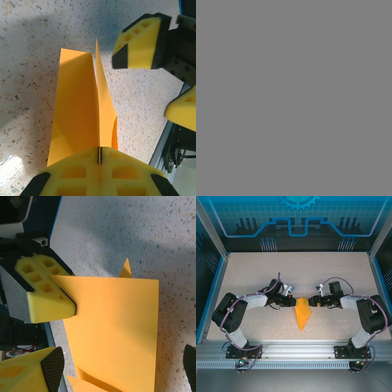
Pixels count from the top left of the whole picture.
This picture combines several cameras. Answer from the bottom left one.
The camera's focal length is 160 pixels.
Robot self-check: advance 2 centimetres in gripper direction; still short of the plane @ x=116, y=330? Reply YES or NO.
YES.
Can you confirm the jaws are lined up with the plane @ x=116, y=330 to within 2 centimetres? Reply YES or NO.
YES.
